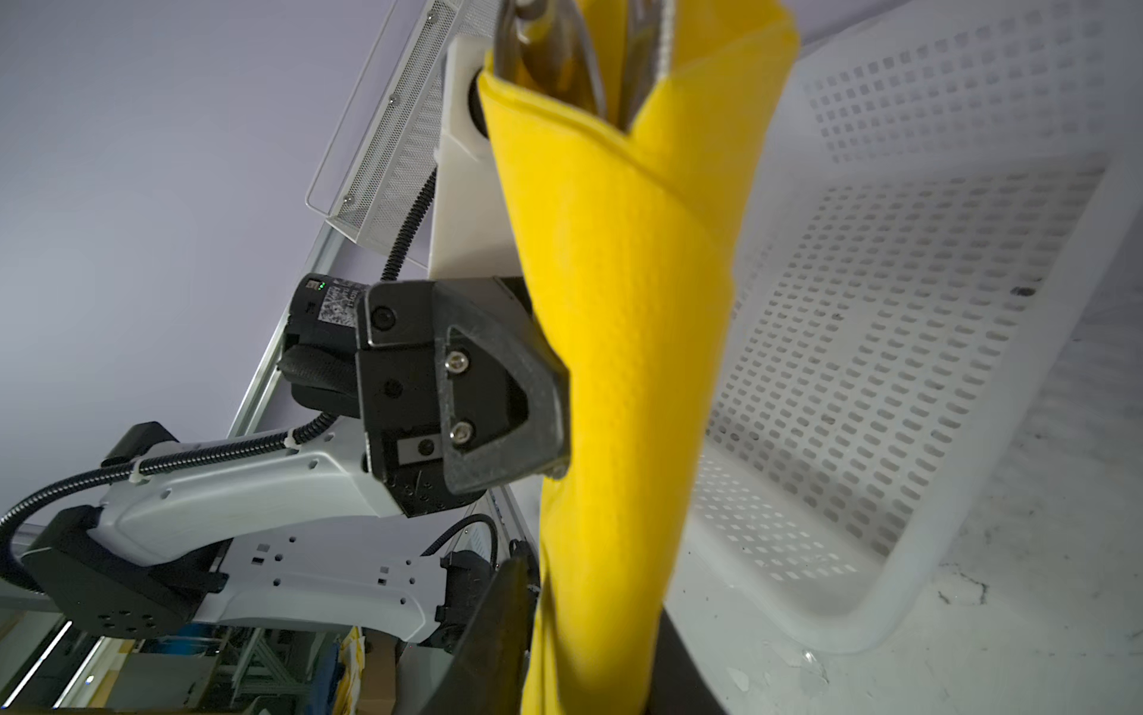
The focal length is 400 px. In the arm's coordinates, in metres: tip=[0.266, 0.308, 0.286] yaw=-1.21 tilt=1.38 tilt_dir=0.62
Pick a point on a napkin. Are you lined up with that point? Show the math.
Napkin: pixel (630, 310)
Where the gripper would land if lowered vertically: (963, 678)
Error right in the image ≈ 0.059 m (as if seen from straight overhead; perspective puts the point's pixel left of the landing spot)
Error up in the image ≈ 0.012 m
Image right, in the arm's axes = (cos(yaw), sin(yaw)) = (cos(-1.21), sin(-1.21)) = (0.353, -0.936)
Image up, in the arm's axes = (-sin(yaw), cos(yaw)) = (0.936, 0.353)
Move = error right · image right + error up · image up = 0.059 · (0.353, -0.936) + 0.012 · (0.936, 0.353) = (0.032, -0.051) m
Goal = tip + move = (0.266, 0.308) + (0.032, -0.051) = (0.298, 0.257) m
Length of the move = √(0.032² + (-0.051)²) = 0.060 m
Lined up (within 0.02 m)? 0.060 ≥ 0.02, so no
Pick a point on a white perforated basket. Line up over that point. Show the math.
White perforated basket: pixel (897, 372)
Where the gripper would land if lowered vertically: (963, 678)
Error right in the image ≈ 0.058 m (as if seen from straight overhead; perspective puts the point's pixel left of the landing spot)
Error up in the image ≈ 0.157 m
Image right, in the arm's axes = (cos(yaw), sin(yaw)) = (cos(-1.21), sin(-1.21)) = (0.353, -0.936)
Image up, in the arm's axes = (-sin(yaw), cos(yaw)) = (0.936, 0.353)
Move = error right · image right + error up · image up = 0.058 · (0.353, -0.936) + 0.157 · (0.936, 0.353) = (0.167, 0.001) m
Goal = tip + move = (0.266, 0.308) + (0.167, 0.001) = (0.433, 0.309) m
Length of the move = √(0.167² + 0.001²) = 0.167 m
Already lined up (within 0.02 m)? 0.167 ≥ 0.02, so no
